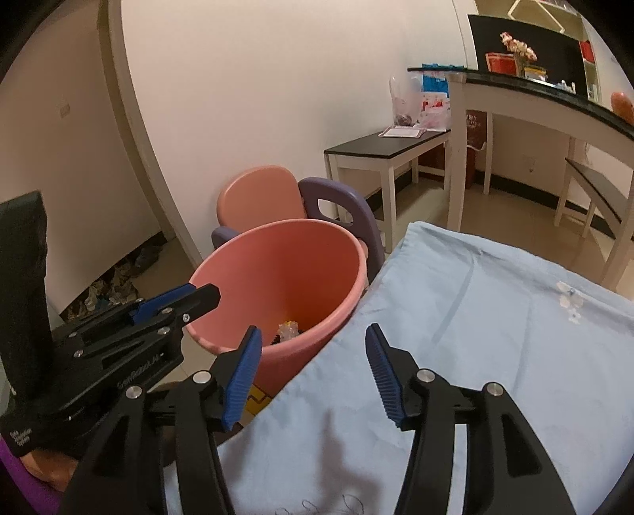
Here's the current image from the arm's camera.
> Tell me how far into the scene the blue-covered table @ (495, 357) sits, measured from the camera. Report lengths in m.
Approximately 0.169 metres.
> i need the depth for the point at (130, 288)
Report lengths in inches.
Maybe 45.8 inches.
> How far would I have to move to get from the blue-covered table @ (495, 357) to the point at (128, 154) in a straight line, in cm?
Straight line: 196.8 centimetres.
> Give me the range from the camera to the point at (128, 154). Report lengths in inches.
Somewhere near 46.1 inches.
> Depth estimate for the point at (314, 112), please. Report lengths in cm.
Estimated at 83.3 centimetres.
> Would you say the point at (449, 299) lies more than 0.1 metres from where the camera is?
Yes.
